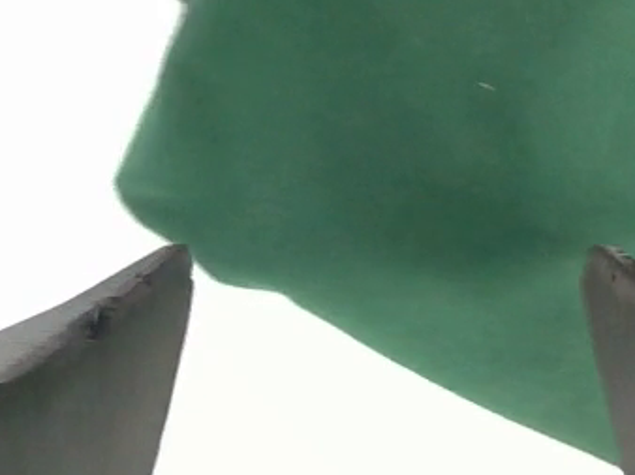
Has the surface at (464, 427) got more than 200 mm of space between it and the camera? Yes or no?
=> yes
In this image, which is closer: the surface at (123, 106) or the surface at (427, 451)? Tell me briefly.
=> I'd say the surface at (123, 106).
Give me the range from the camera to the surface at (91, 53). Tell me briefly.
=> The depth is 272 mm.
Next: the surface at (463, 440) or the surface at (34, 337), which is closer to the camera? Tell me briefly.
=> The surface at (34, 337), I think.
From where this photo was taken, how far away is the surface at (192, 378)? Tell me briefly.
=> I'd say 321 mm.
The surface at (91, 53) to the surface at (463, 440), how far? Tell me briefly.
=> Approximately 215 mm.
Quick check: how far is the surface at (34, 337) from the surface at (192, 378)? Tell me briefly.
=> Looks like 225 mm.
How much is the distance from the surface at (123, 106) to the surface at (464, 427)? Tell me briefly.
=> Roughly 190 mm in a straight line.
